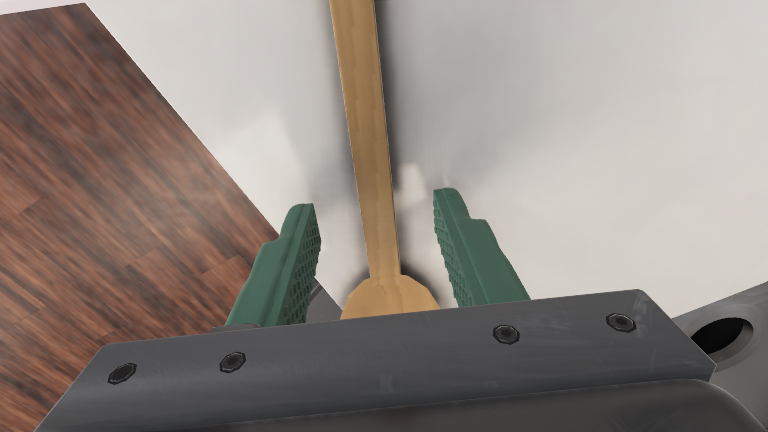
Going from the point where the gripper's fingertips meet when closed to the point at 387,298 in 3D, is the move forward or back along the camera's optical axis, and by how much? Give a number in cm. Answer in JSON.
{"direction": "forward", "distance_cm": 3.8}

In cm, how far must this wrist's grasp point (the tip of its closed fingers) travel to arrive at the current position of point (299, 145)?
4.5

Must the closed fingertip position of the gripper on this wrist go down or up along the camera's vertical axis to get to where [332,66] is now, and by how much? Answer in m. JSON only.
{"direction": "up", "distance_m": 0.059}

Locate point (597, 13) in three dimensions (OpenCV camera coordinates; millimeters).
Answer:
(81, -77, 144)

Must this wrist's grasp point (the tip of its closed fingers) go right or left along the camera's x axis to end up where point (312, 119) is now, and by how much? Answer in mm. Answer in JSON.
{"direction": "left", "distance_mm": 26}

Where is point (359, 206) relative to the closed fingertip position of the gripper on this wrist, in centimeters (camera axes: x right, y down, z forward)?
(-0.8, -0.5, 1.5)

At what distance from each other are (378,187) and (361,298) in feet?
0.210

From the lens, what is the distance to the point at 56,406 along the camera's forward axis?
0.215 feet

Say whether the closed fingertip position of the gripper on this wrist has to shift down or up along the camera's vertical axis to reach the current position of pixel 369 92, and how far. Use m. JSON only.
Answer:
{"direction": "up", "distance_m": 0.048}

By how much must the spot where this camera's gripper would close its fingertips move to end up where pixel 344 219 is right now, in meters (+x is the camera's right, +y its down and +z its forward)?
(-0.015, 0.002, 0.018)

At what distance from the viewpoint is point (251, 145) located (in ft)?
0.538

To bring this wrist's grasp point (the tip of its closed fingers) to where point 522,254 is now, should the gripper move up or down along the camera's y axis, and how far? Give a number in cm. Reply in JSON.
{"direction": "down", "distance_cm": 2.0}

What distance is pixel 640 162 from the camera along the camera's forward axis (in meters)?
0.173

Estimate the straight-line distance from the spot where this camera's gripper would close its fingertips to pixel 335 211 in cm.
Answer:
2.5

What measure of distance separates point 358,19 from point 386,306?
5.42 inches

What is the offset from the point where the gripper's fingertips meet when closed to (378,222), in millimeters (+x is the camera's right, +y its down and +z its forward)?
(1, 3, 11)

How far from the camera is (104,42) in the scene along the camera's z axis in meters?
0.961

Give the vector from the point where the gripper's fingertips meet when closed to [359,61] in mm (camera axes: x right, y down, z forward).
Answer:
(-6, -58, -22)

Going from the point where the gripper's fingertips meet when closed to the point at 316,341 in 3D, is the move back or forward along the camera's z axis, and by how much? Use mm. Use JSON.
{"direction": "back", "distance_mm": 91}
